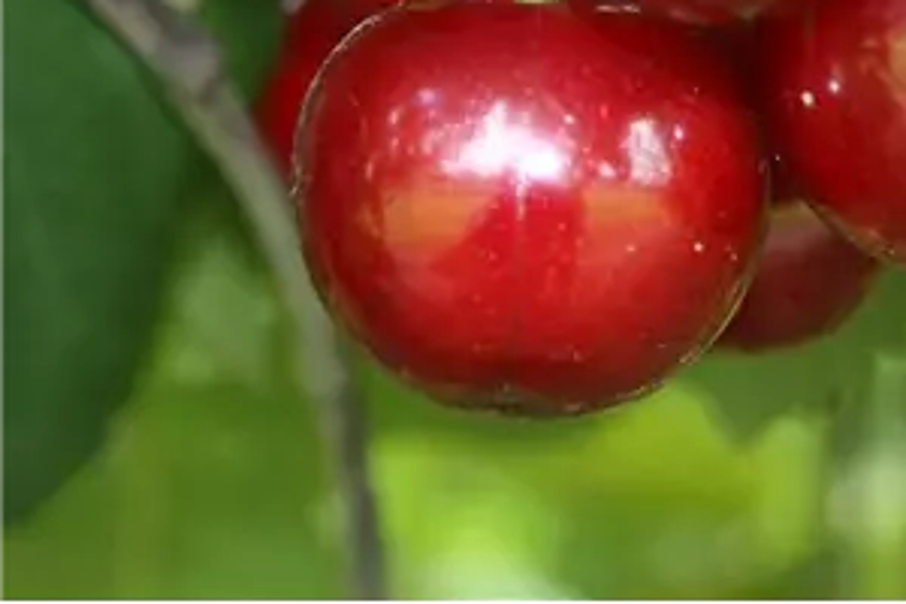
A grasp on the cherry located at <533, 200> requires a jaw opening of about 2.1 centimeters.
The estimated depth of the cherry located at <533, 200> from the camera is 16.8 centimeters.
